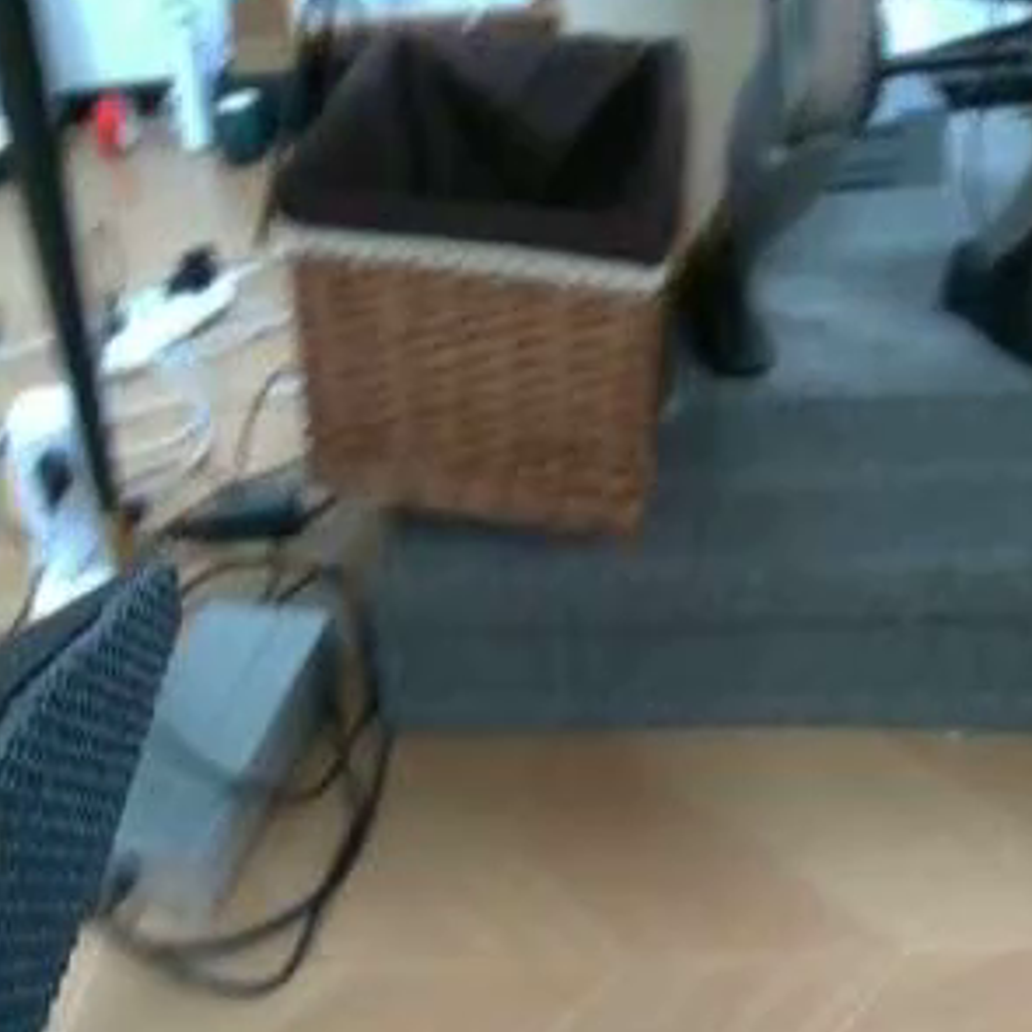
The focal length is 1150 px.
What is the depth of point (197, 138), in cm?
243.2
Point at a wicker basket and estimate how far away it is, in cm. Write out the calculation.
Position in the image: (481, 379)
Opposite edges: (306, 365), (658, 400)
Size in pixels = √((658 − 306)² + (400 − 365)²) = 354 px
Real size ≈ 29.2 cm
Depth = focal length × real size ÷ size in pixels = 1150 × 29.2 ÷ 354 = 94.9 cm
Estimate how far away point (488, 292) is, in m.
0.911
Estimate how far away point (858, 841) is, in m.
0.881
